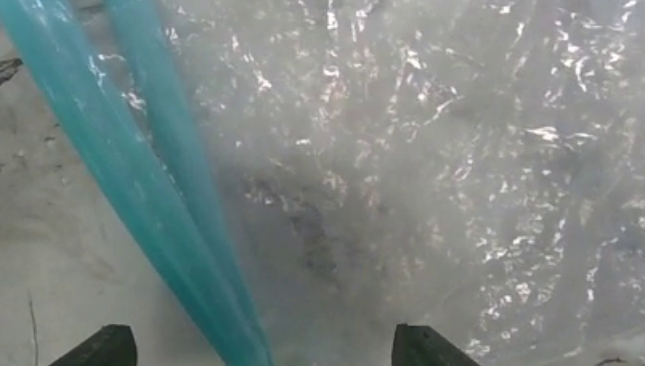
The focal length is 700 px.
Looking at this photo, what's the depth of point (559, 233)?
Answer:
17.8 cm
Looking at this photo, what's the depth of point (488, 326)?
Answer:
17.8 cm
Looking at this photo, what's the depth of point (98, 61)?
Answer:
15.2 cm
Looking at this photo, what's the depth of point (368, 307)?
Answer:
17.3 cm
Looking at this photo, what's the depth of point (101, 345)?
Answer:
12.5 cm
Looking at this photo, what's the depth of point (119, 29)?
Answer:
15.6 cm
